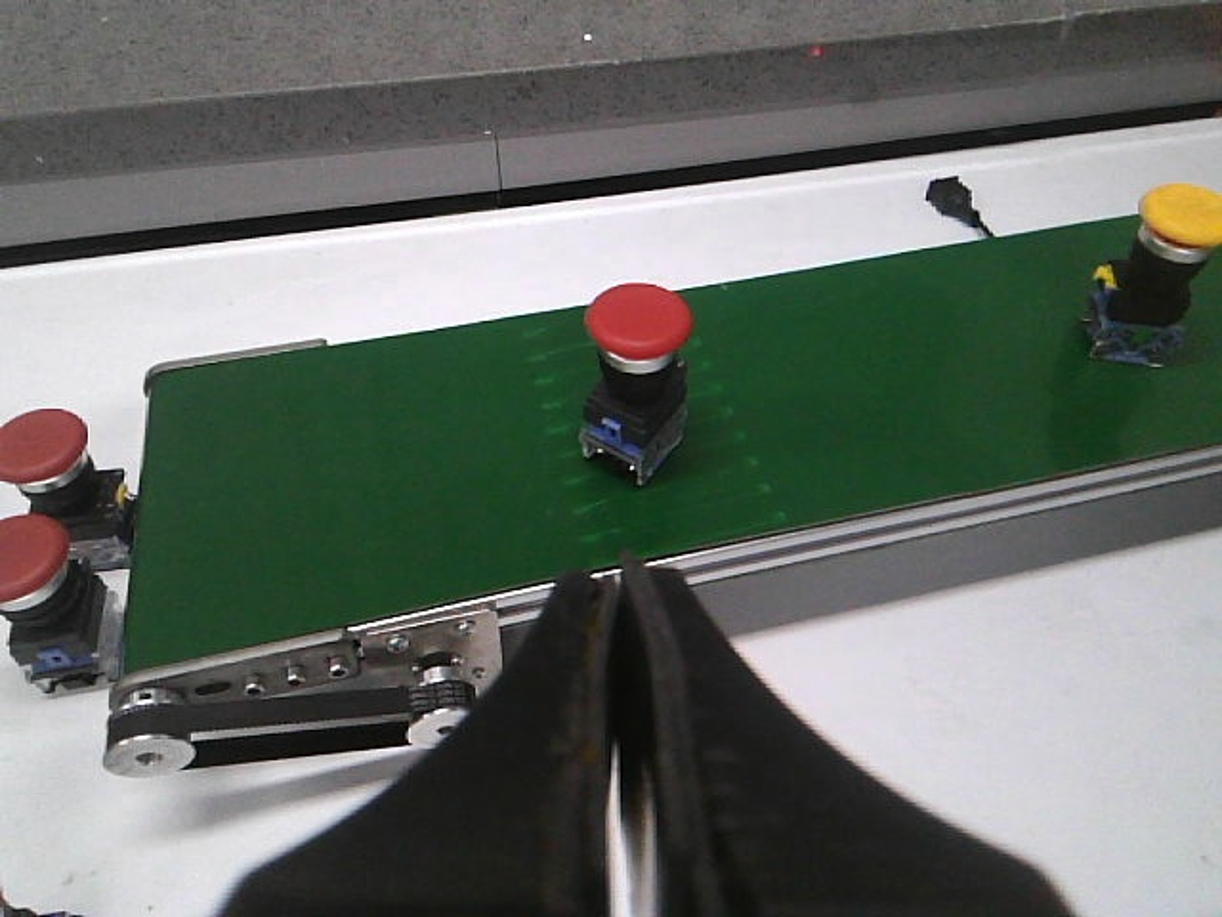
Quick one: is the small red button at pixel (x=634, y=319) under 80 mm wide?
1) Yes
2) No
1
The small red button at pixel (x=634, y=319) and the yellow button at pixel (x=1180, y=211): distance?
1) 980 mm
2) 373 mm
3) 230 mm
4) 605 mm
3
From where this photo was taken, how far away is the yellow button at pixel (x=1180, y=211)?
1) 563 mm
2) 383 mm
2
